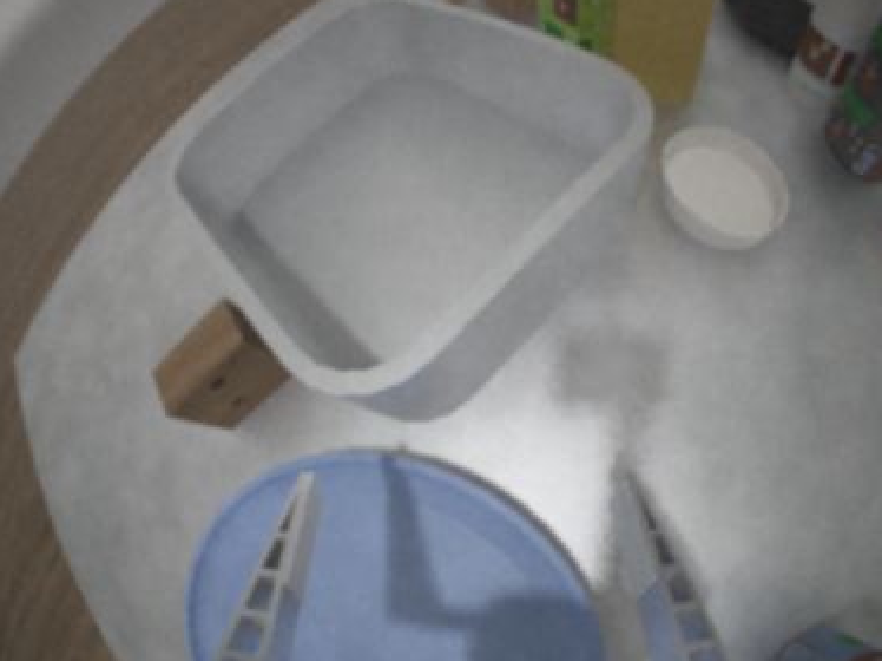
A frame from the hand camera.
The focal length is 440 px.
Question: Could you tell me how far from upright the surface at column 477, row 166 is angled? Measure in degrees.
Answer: 90

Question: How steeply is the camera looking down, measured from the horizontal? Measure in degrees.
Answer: 67

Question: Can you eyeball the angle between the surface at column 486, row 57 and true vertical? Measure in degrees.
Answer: 0

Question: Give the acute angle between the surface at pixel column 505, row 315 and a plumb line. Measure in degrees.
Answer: 0

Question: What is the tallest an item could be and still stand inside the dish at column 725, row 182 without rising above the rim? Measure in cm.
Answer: 1.7

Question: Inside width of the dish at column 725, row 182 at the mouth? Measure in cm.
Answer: 7.8

